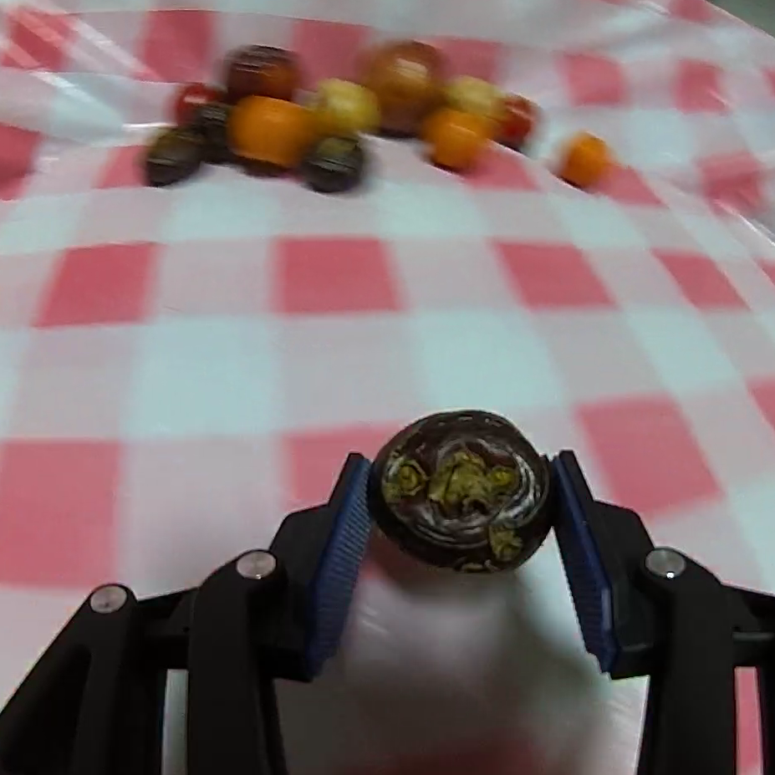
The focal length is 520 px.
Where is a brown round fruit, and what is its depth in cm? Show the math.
Position in the image: (458, 486)
Edges: (369, 491), (550, 491)
Apparent span = 550 - 369 = 181 px
Physical span ≈ 4.0 cm
Depth = focal length · physical span / apparent span = 520 · 4.0 / 181 = 11.5 cm
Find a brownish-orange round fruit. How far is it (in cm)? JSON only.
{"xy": [272, 131], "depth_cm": 25.5}
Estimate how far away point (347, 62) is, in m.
0.34
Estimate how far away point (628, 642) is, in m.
0.06
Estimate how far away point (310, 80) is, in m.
0.33
